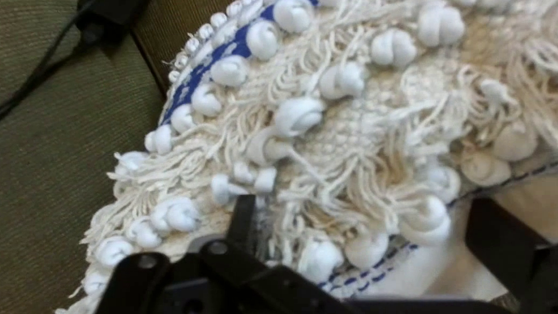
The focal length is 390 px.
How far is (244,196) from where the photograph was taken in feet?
0.50

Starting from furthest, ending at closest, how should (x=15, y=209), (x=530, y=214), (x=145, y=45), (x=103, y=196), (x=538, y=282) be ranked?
1. (x=145, y=45)
2. (x=103, y=196)
3. (x=15, y=209)
4. (x=530, y=214)
5. (x=538, y=282)

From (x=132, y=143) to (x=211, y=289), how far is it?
0.35 m

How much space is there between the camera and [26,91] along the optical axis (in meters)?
0.34

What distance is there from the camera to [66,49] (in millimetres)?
380

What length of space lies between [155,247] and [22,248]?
0.22 meters

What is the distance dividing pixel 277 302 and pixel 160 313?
0.115ft

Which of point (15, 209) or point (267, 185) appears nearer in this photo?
point (267, 185)

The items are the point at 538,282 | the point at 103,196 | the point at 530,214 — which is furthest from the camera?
the point at 103,196

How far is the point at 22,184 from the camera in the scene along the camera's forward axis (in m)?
0.33

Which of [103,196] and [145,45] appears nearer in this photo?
[103,196]

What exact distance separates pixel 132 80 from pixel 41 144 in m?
0.15

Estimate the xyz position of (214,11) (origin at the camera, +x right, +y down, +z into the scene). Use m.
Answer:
(-0.077, -0.176, 0.482)

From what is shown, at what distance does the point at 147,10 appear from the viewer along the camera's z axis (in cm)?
49.4

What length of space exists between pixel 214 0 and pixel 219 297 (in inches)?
17.14

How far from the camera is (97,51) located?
0.42 m

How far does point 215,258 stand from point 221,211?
54 mm

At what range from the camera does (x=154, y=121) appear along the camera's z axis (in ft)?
1.57

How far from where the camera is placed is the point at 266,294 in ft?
0.29

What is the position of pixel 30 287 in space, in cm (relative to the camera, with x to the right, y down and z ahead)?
(-20.6, 10.8, 32.9)

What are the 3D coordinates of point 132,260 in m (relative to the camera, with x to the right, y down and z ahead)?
(-0.039, 0.028, 0.107)

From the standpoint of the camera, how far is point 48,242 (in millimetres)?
335
